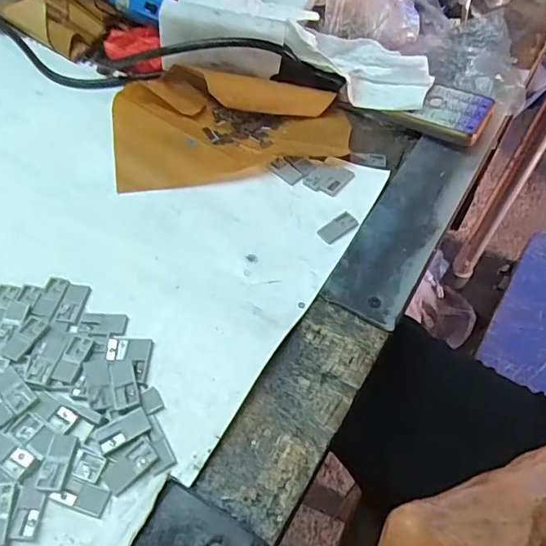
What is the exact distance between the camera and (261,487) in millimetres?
264

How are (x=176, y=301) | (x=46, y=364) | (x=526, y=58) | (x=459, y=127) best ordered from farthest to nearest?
(x=526, y=58) > (x=459, y=127) > (x=176, y=301) > (x=46, y=364)

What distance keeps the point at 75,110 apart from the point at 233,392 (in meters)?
0.31

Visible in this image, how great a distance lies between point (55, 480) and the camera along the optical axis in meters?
0.26

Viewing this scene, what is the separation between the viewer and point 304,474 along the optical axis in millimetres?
269

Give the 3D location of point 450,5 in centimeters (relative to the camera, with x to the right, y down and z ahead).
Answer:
(19.9, -29.9, 57.1)

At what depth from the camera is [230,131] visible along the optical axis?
0.43 m

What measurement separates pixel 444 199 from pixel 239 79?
0.20m

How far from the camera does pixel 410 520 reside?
0.751 feet

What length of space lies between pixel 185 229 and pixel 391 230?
0.15 m

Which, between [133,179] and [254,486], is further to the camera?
[133,179]

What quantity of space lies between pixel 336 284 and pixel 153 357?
0.12 m

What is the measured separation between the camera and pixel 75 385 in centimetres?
28.4

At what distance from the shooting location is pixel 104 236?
36.2 centimetres

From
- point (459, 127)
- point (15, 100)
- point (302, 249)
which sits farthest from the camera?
point (15, 100)

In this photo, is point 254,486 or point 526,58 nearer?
point 254,486

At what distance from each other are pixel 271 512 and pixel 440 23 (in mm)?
505

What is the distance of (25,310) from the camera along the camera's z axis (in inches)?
12.40

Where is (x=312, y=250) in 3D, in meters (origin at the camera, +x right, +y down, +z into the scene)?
(0.027, -0.016, 0.360)

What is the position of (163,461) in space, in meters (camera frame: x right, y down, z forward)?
(-0.056, 0.097, 0.265)

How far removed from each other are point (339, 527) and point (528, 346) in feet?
1.54

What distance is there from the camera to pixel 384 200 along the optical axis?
15.24 inches

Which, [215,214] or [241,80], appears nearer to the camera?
[215,214]
